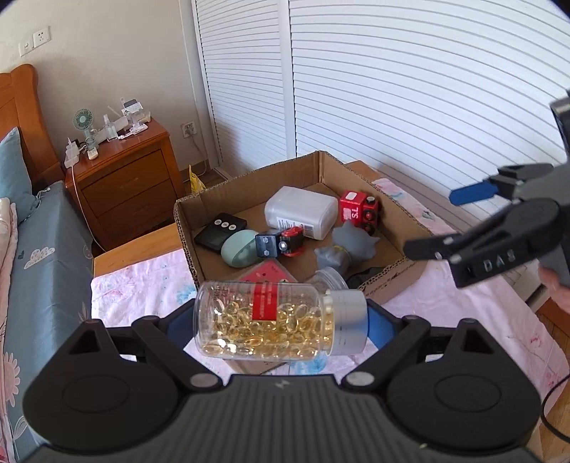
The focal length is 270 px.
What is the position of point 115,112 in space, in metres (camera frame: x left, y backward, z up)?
(0.836, -1.030, 0.637)

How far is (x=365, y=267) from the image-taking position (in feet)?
1.04

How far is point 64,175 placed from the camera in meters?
0.84

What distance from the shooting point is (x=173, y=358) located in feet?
0.22

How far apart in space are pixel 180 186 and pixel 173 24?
88.5 cm

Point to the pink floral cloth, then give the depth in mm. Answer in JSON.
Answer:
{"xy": [143, 289], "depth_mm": 336}

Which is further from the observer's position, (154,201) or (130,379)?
(154,201)

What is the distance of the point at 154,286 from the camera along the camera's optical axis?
1.113 ft

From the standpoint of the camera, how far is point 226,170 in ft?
5.11

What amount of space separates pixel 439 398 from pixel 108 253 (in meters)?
0.48

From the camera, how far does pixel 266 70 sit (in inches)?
30.32

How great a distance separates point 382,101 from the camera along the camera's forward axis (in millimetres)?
495

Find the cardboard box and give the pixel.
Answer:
(187, 228)

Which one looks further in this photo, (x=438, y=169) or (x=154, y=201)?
(x=154, y=201)

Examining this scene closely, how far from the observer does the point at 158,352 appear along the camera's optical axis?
0.227ft

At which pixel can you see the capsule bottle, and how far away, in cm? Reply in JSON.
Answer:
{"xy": [271, 321], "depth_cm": 12.1}

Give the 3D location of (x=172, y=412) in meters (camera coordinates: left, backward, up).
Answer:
(0.024, -0.046, -0.038)

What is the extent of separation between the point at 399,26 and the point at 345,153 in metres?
0.38

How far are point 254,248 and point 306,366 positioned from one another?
0.16 meters

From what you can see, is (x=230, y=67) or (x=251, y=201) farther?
(x=230, y=67)
